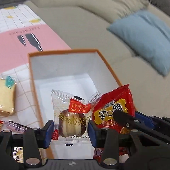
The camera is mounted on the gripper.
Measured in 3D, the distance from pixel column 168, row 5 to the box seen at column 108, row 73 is 0.936 m.
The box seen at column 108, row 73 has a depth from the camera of 0.387 m.
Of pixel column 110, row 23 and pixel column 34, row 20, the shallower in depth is pixel column 34, row 20.
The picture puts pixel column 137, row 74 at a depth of 0.564 m.
